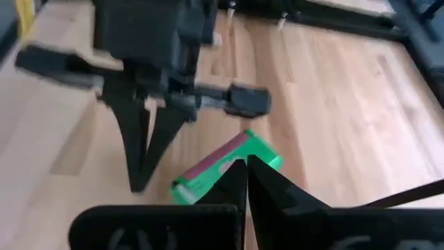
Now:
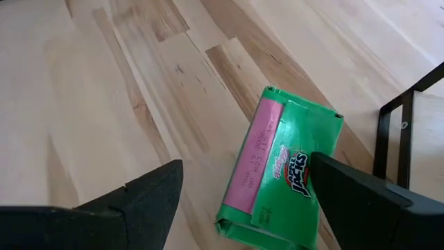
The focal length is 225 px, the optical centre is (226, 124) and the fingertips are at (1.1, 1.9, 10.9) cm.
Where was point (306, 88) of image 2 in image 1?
[292, 161]
